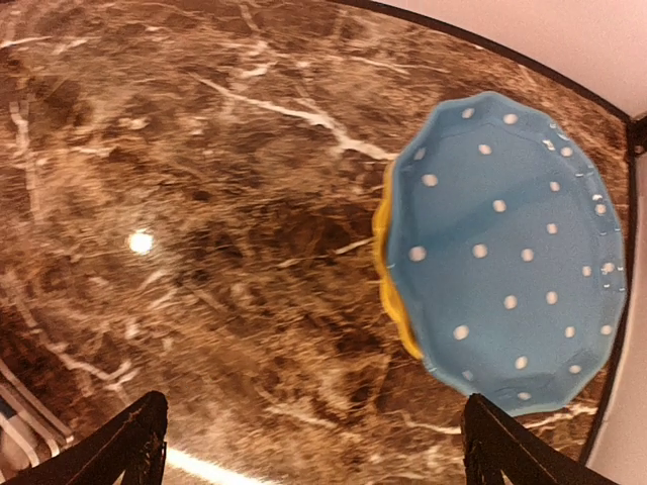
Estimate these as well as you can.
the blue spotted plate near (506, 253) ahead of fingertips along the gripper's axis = 10 centimeters.
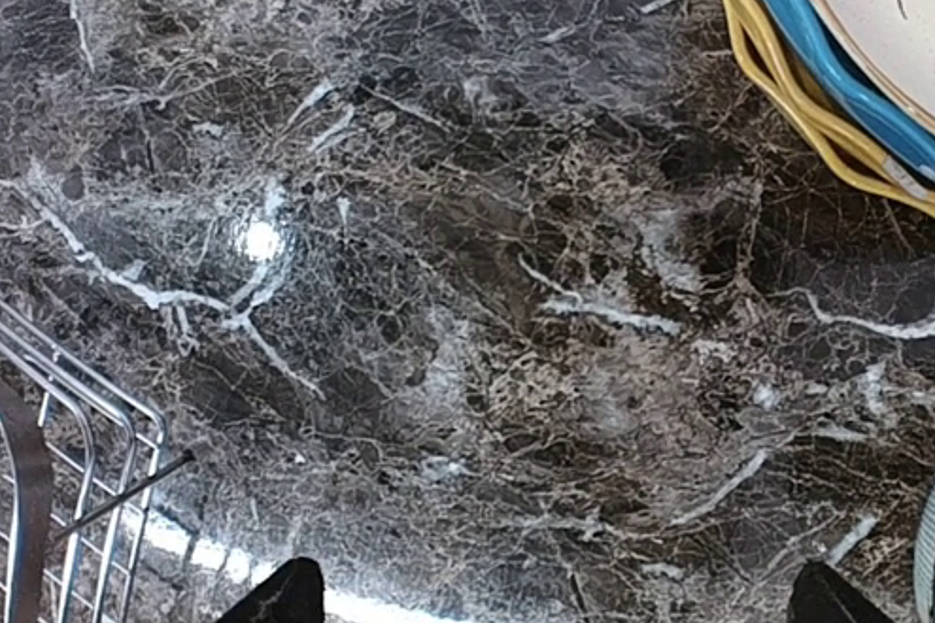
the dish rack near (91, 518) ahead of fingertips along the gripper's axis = 4 centimeters.
